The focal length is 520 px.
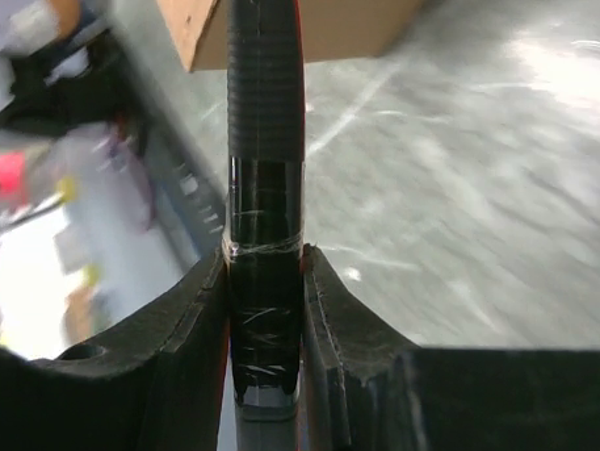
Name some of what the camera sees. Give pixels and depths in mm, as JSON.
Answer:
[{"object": "red-and-black knife", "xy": [264, 79], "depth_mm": 109}]

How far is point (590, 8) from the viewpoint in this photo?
175 millimetres

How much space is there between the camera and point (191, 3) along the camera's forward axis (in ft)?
0.618

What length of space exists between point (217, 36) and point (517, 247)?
0.495ft

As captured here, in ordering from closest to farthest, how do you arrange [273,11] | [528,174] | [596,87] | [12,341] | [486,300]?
1. [273,11]
2. [596,87]
3. [528,174]
4. [486,300]
5. [12,341]

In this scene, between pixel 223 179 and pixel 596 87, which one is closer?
pixel 596 87

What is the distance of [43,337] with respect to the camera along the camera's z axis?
2.550m

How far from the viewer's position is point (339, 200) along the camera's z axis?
314 millimetres

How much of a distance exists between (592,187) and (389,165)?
0.339ft

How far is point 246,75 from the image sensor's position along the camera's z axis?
10.9cm

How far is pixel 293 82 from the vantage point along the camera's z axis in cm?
11.0

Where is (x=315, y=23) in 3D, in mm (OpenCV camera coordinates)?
(6, -82, 204)

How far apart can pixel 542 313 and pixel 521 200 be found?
0.158 ft

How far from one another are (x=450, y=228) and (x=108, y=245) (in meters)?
0.707

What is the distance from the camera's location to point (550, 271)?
212 mm

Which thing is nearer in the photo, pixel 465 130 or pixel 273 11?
pixel 273 11

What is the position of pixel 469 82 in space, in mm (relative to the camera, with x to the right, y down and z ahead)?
(73, -62, 221)

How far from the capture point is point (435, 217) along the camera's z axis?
256 millimetres
